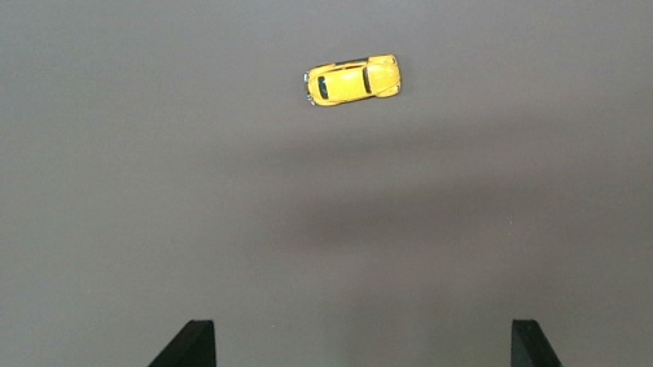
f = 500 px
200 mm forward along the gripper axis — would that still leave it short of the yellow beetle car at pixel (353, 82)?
yes
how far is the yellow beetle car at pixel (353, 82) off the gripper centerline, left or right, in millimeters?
39 mm to the left
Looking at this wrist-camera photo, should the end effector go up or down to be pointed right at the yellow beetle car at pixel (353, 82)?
up
